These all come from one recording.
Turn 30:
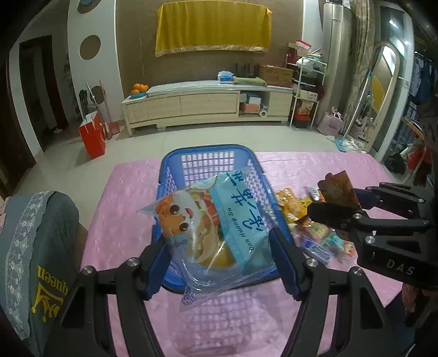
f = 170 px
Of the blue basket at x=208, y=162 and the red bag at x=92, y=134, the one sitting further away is the red bag.
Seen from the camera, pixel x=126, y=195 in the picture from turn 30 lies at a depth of 40.7 cm.
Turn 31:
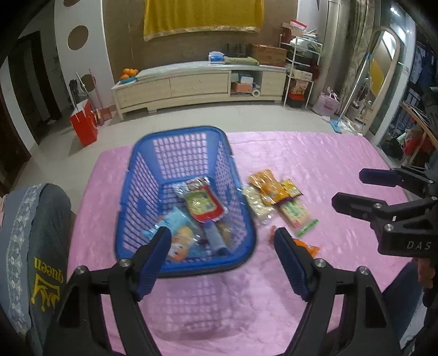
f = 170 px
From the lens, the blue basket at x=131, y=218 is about 22.8 cm away.
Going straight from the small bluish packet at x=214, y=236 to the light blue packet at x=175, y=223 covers 7.1 cm.
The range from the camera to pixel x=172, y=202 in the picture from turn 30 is 9.7 cm.
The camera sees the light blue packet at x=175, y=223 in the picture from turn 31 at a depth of 26.1 cm.
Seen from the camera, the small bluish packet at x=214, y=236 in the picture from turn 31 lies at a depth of 23.6 cm.
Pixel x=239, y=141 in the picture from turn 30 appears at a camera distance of 143.9 cm.
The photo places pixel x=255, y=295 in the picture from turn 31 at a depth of 24.5 cm.
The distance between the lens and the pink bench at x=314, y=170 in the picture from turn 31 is 43.6 cm.
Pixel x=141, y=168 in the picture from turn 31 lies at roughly 30.1 cm from the camera.
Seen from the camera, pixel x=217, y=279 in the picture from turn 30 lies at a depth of 9.1 cm.
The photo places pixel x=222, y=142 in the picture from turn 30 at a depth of 141.6 cm.
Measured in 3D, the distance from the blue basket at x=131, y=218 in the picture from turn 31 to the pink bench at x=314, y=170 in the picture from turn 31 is 46.9 cm.
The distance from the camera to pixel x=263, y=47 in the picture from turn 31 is 118.0 cm.
